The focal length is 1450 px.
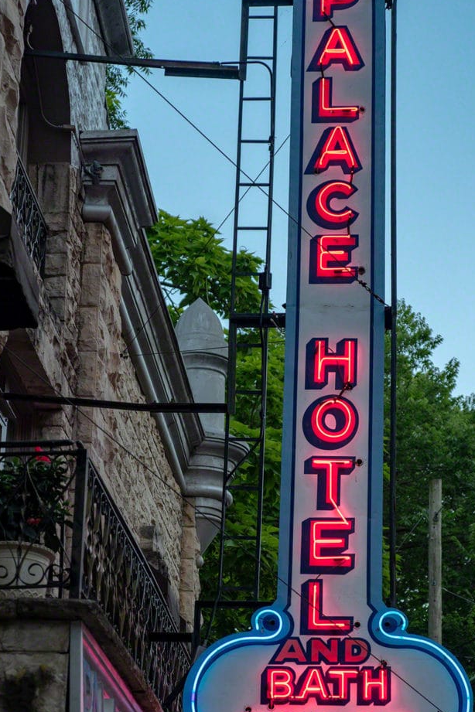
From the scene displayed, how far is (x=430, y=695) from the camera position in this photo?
424 inches

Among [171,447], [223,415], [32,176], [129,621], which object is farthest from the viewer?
[223,415]

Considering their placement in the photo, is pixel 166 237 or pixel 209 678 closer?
pixel 209 678

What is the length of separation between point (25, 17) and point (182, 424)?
19.4 ft

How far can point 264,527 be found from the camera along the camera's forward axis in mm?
23477

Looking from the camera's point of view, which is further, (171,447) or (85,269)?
(171,447)

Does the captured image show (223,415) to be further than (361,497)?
Yes

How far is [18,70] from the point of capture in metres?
10.2

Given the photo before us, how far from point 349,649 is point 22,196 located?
4.34m

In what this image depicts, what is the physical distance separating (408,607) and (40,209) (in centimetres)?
1841

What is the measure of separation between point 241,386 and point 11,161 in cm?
1571

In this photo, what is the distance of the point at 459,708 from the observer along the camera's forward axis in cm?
1066

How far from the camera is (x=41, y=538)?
29.4 ft

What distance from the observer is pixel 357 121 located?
1310cm

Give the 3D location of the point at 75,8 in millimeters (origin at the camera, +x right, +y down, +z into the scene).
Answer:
(-1504, -3225, 13540)

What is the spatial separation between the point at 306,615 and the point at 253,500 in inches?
493

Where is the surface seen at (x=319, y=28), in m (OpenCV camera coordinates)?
(0.76, -3.05, 13.57)

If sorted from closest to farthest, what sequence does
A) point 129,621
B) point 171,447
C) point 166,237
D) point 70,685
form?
point 70,685, point 129,621, point 171,447, point 166,237

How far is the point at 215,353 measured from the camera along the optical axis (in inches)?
697

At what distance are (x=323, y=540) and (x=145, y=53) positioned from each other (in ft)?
59.1

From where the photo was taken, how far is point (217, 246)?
27.1 metres

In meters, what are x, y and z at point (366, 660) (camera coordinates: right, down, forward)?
(0.98, 2.33, 11.01)

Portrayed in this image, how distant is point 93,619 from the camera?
779 centimetres
